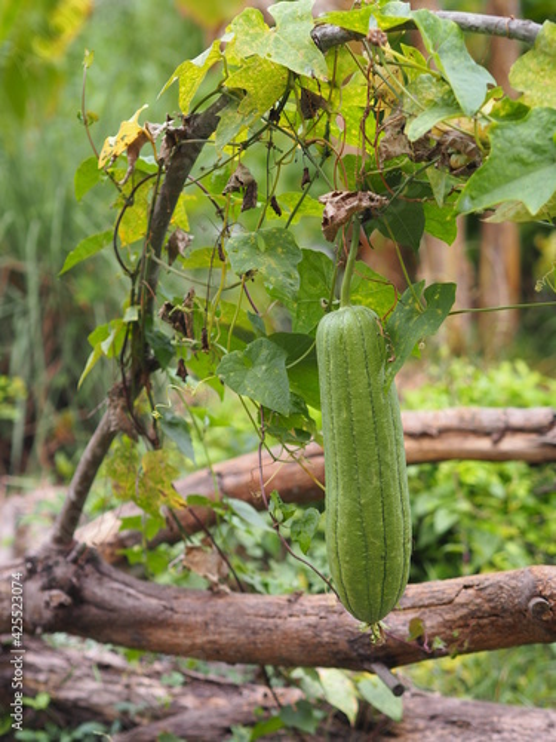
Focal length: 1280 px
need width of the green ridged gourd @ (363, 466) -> Roughly 7.3 cm
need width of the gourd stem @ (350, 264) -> Roughly 0.8 cm
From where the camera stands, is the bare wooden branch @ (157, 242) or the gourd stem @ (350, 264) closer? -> The gourd stem
